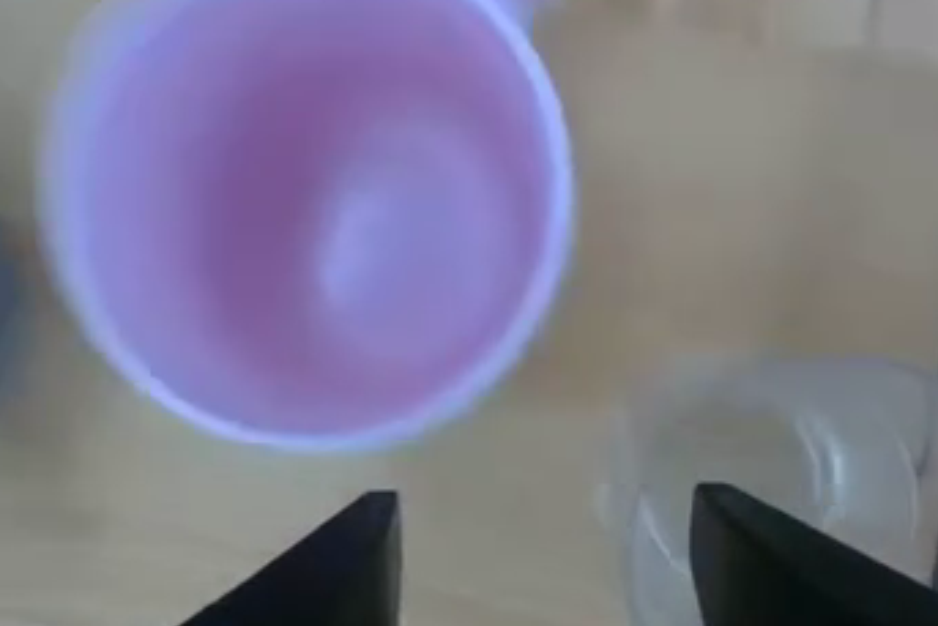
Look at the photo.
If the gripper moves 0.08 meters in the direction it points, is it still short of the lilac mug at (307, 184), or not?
yes
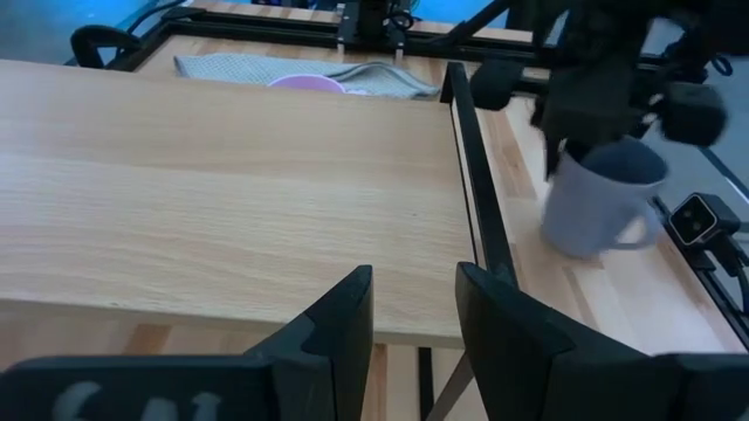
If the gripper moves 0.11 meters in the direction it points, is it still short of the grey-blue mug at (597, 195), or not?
yes
